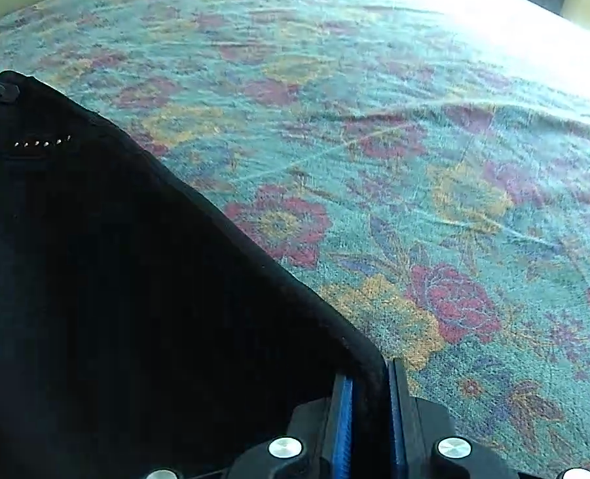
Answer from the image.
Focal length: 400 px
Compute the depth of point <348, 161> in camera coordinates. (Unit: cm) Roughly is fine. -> Approximately 30 cm.
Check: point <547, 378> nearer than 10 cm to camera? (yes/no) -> No.
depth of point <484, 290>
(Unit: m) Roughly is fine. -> Somewhere near 0.23 m.
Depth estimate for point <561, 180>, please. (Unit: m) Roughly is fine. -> Around 0.31 m.
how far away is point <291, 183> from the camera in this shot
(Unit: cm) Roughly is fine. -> Depth: 28 cm.
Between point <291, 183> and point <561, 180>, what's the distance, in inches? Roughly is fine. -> I get 10 in.
